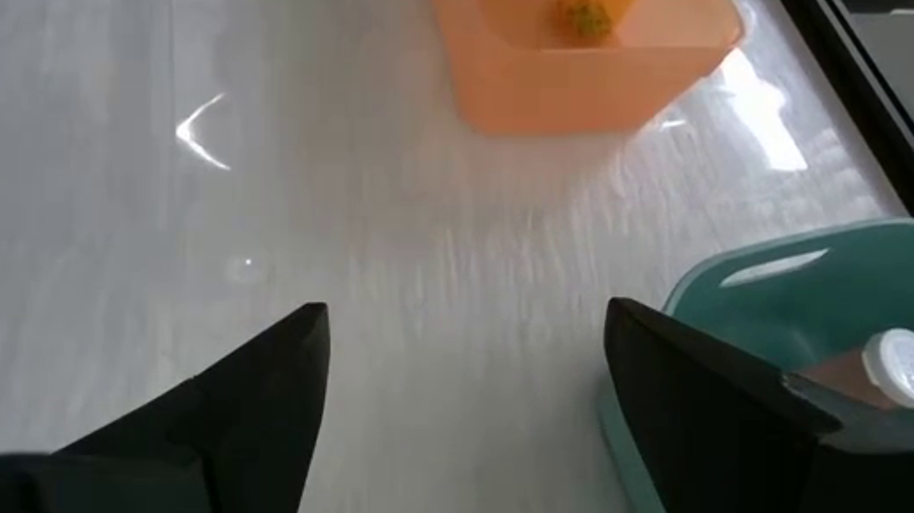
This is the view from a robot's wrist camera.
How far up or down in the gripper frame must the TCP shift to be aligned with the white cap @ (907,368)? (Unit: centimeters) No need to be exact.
down: 5
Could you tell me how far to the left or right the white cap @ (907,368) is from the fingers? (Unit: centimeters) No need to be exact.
right: 15
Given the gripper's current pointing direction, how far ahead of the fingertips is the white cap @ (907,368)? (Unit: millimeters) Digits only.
65
